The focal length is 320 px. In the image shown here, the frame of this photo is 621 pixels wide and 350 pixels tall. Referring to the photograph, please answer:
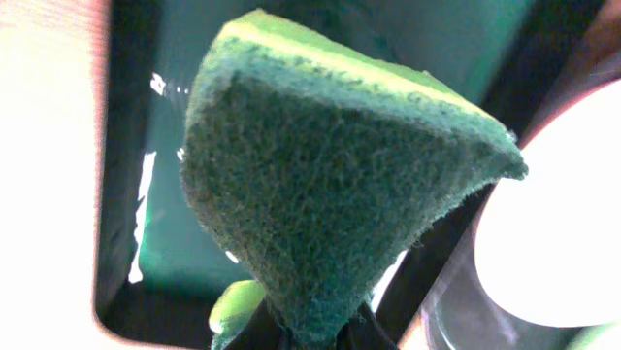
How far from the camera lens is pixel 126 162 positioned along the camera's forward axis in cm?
17.1

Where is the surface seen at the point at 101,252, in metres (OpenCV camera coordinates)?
(-0.124, 0.045, 0.183)

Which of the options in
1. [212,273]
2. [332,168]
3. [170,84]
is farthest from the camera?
[212,273]

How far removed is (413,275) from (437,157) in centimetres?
17.2

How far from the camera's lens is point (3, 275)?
203 mm

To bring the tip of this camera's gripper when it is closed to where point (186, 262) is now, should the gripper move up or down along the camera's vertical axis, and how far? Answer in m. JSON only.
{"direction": "down", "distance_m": 0.024}

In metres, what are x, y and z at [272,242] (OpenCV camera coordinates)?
(-0.009, 0.014, 0.068)

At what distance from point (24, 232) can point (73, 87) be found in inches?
4.04

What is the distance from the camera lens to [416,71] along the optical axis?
163 millimetres

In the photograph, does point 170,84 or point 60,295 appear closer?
point 170,84

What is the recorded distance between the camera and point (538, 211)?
207 mm

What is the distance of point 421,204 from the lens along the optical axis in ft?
0.22

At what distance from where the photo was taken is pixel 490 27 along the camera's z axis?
0.16m

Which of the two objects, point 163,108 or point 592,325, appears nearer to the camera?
point 163,108

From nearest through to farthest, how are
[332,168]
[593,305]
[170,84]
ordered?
[332,168] < [170,84] < [593,305]

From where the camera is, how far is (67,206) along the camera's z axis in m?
0.18

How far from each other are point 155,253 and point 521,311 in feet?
0.90

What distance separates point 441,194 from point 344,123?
0.084 ft

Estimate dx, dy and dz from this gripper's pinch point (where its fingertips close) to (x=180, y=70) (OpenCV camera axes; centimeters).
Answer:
(-6.4, -8.6, 6.0)

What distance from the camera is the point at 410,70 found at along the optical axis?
16.1 cm

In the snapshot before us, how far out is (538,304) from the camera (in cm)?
24.2

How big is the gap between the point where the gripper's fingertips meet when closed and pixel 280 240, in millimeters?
35

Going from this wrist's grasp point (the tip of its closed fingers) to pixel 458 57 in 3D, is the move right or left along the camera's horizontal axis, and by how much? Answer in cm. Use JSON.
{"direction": "right", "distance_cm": 7.7}

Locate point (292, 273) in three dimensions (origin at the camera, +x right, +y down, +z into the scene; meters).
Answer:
(-0.004, 0.021, 0.068)

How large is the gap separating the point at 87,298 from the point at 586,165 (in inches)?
13.39

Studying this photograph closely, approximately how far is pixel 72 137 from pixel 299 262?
0.544 feet

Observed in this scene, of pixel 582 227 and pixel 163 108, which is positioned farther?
pixel 582 227
